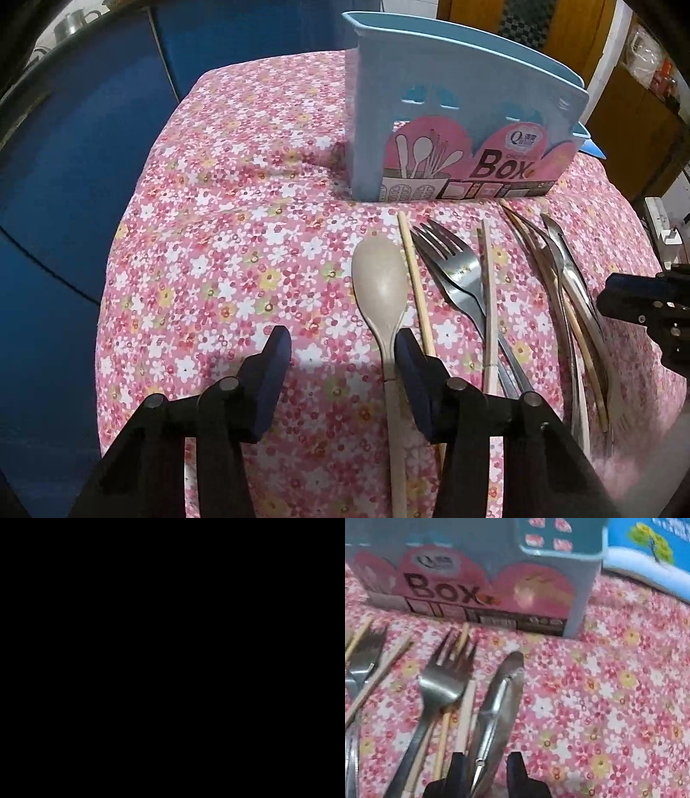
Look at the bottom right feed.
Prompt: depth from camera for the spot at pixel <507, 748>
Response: 143 millimetres

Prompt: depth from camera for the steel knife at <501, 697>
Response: 158 millimetres

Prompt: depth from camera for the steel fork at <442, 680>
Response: 151 millimetres

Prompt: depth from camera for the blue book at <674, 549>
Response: 248 millimetres

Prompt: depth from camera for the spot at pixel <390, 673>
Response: 168 millimetres

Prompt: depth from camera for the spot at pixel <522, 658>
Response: 174 millimetres

